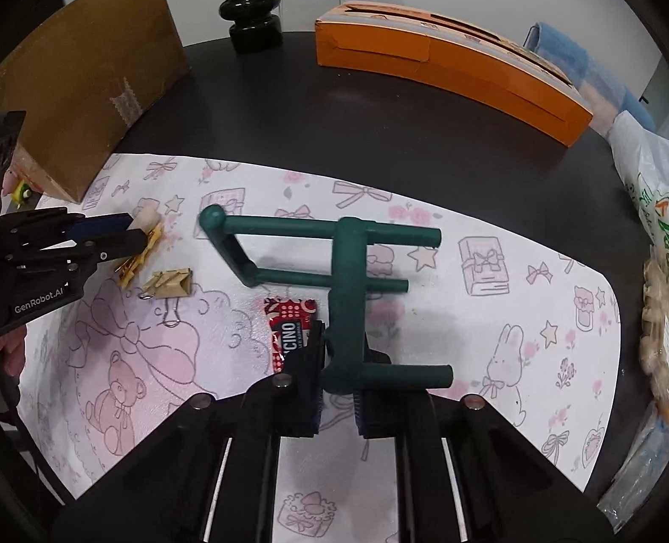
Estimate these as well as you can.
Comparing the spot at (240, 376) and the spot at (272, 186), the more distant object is the spot at (272, 186).
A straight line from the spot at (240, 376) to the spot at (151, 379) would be 0.068 m long.
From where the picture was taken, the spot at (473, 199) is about 0.170 m away.
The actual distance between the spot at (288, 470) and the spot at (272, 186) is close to 0.184 m.
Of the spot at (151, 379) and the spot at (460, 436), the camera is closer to the spot at (460, 436).
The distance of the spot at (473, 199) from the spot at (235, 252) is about 0.165 m.
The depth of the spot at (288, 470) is 0.114 m.
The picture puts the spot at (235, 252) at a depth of 0.118 m.
